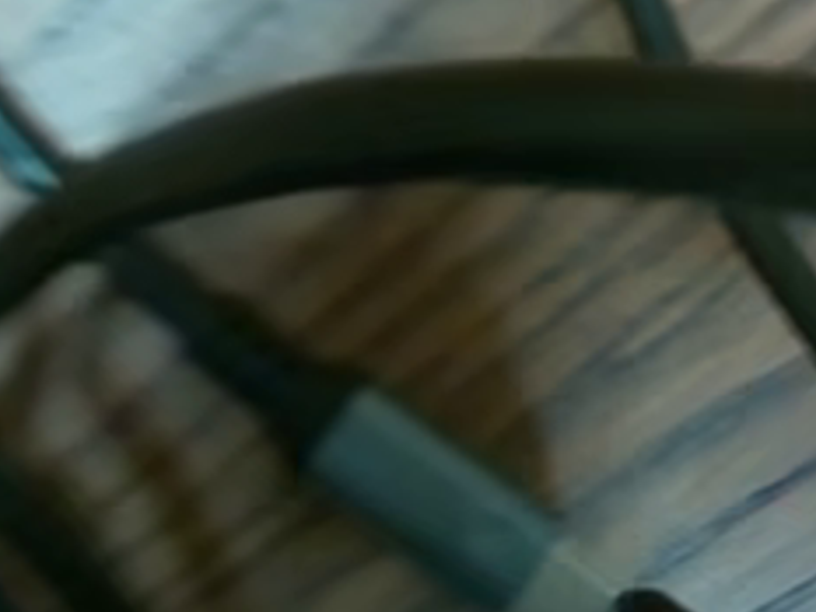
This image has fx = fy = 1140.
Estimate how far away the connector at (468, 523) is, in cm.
10.9
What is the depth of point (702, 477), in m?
0.109
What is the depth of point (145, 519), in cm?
11.1
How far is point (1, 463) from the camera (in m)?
0.111
